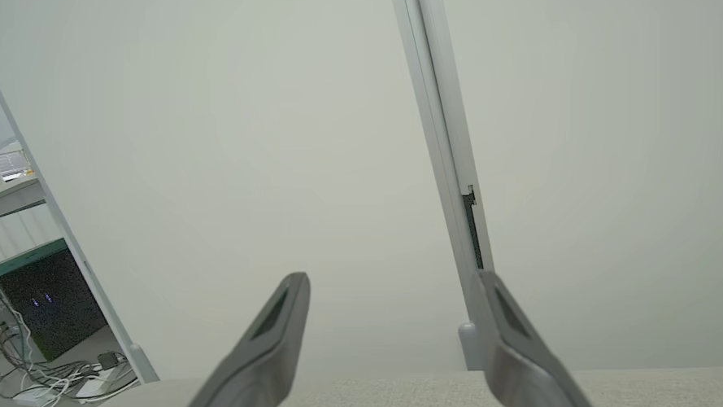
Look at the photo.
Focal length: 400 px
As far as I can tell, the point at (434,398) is 39.1 centimetres from the camera.
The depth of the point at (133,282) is 105.1 centimetres.
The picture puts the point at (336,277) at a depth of 81.3 centimetres.
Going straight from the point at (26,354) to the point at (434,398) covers 218.0 centimetres.
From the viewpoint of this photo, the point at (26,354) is 179.6 centimetres away.
